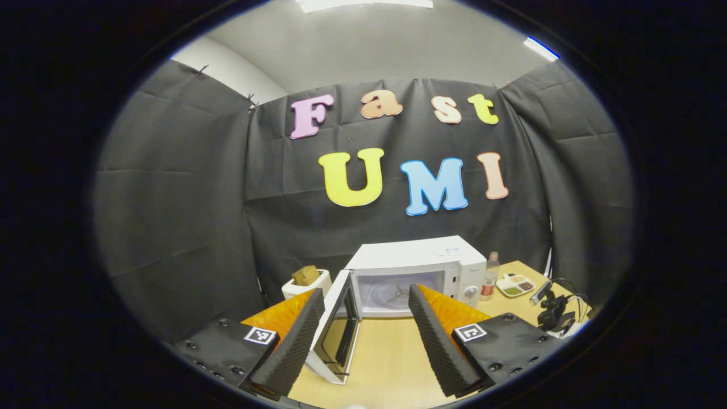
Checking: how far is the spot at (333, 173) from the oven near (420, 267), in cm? 69.2
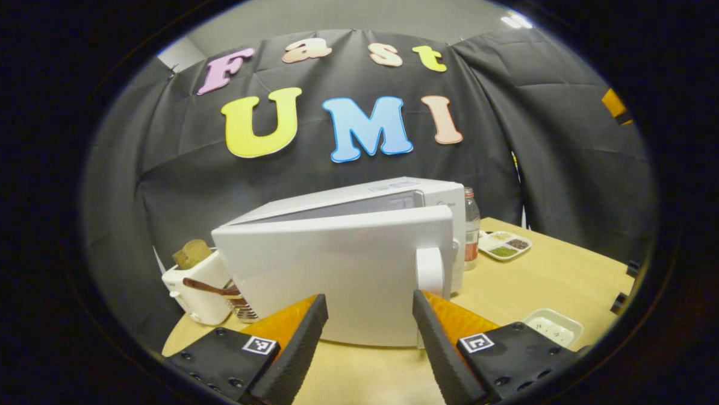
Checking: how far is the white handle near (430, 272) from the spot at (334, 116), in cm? 76.1
